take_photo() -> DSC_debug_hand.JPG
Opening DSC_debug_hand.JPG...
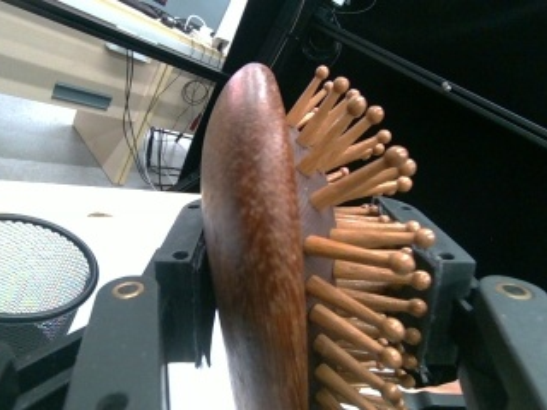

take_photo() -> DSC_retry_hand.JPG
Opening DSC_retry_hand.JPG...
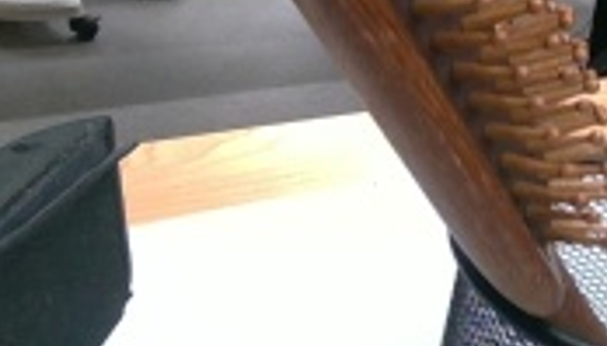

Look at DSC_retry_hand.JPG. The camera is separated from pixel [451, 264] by 331 mm.
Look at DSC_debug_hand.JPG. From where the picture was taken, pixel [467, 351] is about 79 mm away.
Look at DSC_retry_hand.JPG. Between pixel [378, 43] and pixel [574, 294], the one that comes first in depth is pixel [378, 43].
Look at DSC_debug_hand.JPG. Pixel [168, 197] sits 595 mm from the camera.
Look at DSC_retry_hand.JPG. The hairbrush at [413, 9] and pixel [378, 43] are 9 mm apart.
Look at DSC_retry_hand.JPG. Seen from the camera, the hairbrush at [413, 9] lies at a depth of 118 mm.
